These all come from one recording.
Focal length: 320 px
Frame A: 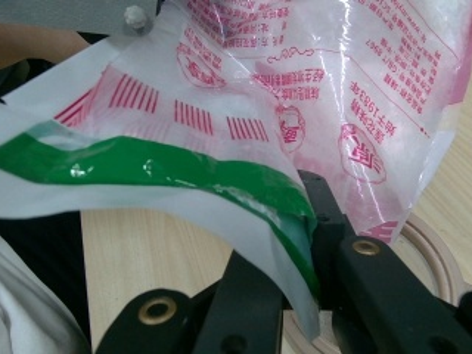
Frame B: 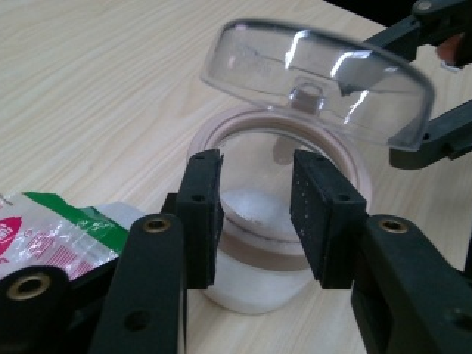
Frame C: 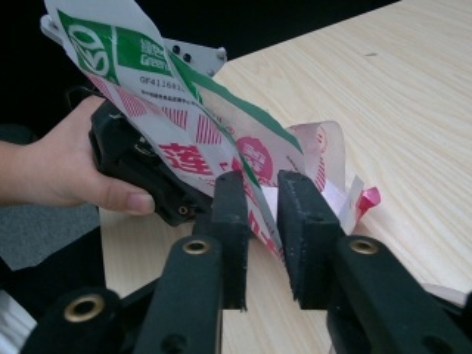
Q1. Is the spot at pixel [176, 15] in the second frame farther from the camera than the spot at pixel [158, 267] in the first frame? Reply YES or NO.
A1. YES.

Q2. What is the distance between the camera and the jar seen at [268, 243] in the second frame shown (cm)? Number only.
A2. 11.3

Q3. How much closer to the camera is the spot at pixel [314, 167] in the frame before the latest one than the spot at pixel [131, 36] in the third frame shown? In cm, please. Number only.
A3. 2.5

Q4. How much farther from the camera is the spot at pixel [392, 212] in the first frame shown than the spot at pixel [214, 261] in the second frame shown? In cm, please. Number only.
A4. 4.9

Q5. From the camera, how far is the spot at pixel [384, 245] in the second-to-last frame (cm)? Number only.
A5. 6.6

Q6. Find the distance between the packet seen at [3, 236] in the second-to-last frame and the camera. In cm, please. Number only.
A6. 14.6

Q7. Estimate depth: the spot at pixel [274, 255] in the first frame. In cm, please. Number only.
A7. 7.1

